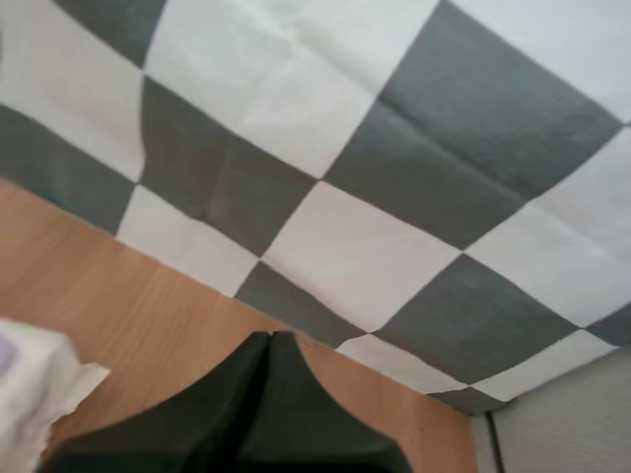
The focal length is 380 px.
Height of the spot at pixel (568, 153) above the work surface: 36 centimeters
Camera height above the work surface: 39 centimeters
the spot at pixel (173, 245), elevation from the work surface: 4 centimeters
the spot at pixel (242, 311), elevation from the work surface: 0 centimeters
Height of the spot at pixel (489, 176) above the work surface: 32 centimeters
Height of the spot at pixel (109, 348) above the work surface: 0 centimeters
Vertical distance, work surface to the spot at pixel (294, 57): 30 centimeters
